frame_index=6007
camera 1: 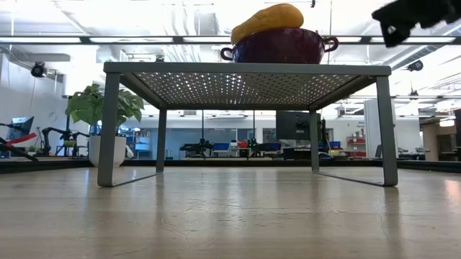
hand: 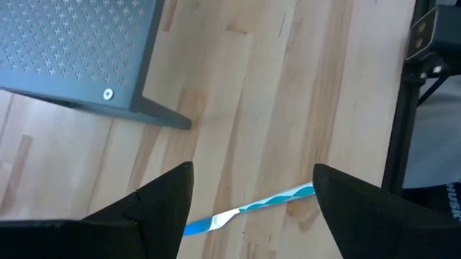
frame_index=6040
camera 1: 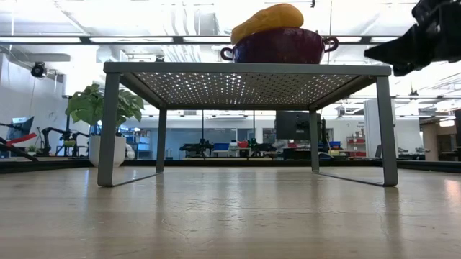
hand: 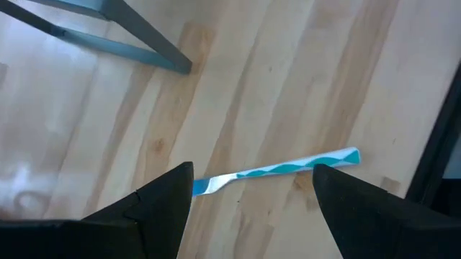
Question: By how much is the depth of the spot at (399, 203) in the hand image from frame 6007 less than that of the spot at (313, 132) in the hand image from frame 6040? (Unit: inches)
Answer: 6.8 inches

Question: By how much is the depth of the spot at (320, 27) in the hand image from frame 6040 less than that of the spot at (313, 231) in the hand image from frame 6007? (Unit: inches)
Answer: 1.6 inches

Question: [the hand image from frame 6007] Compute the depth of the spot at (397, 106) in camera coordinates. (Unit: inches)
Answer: 11.1 inches

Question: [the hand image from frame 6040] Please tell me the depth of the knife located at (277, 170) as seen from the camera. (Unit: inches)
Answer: 9.3 inches

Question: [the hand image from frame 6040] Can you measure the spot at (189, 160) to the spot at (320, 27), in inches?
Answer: 7.9 inches

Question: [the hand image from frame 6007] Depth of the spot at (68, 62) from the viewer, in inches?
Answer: 8.5 inches

